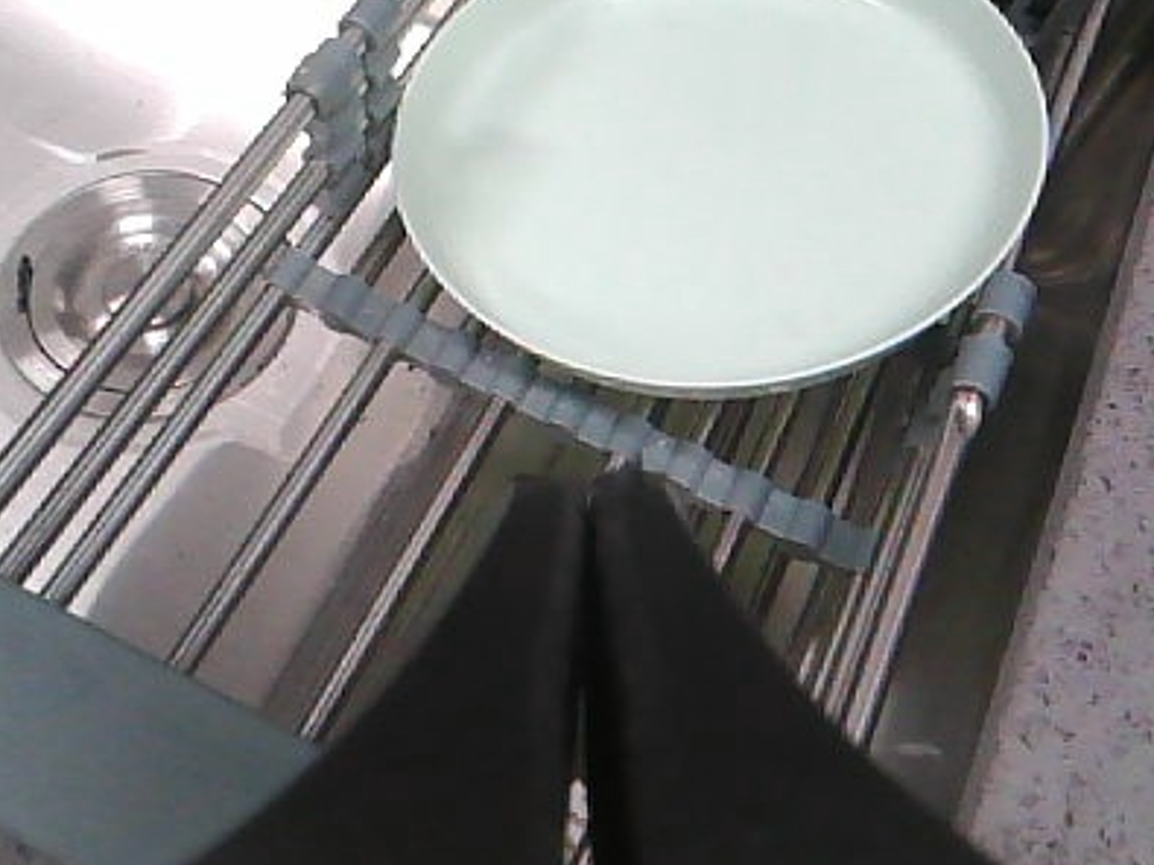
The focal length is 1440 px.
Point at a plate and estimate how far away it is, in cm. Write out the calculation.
Location: (717, 147)
Edges: (395, 153), (1044, 153)
Size in the image = 1044 − 395 = 649 px
Real size ≈ 17.8 cm
Depth = focal length × real size / size in the image = 1440 × 17.8 / 649 = 39.5 cm
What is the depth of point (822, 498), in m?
0.390
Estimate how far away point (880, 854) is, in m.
0.067
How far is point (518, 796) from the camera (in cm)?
7.1
